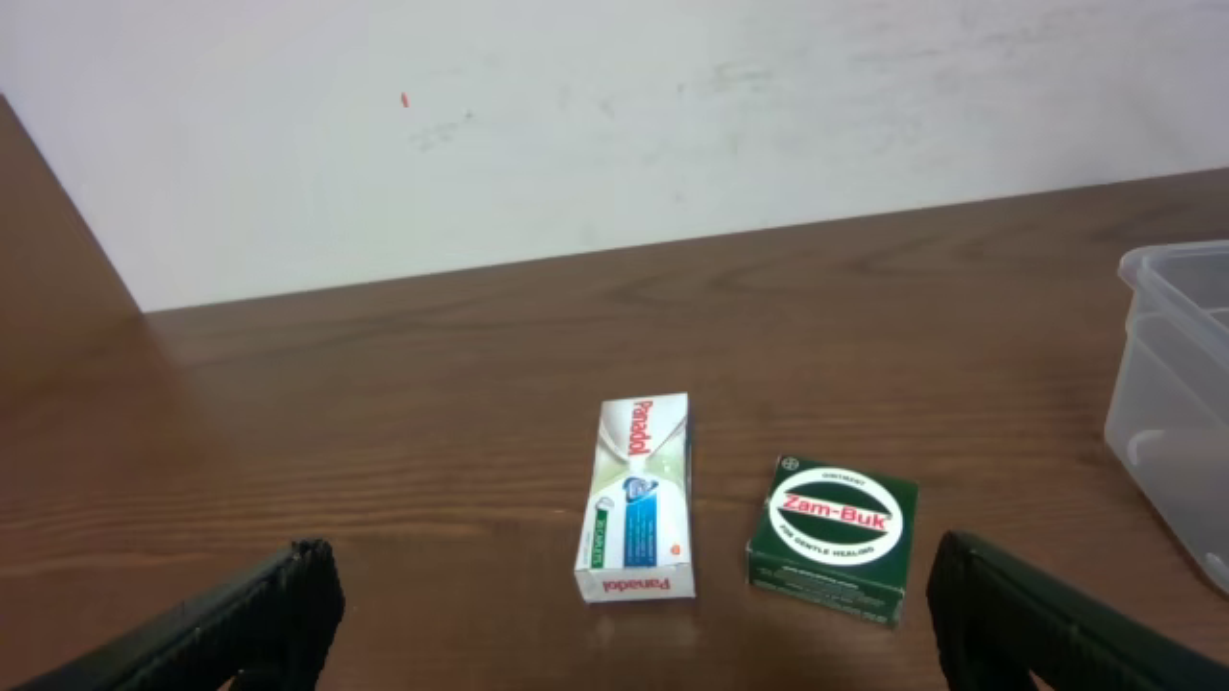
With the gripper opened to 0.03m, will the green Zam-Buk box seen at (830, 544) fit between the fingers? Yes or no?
No
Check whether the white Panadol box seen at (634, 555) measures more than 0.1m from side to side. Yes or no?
No
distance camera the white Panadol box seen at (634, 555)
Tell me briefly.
It's 0.27m away.
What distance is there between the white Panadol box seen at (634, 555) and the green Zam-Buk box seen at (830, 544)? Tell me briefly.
Looks like 0.08m.
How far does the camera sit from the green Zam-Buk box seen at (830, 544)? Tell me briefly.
The depth is 0.26m.
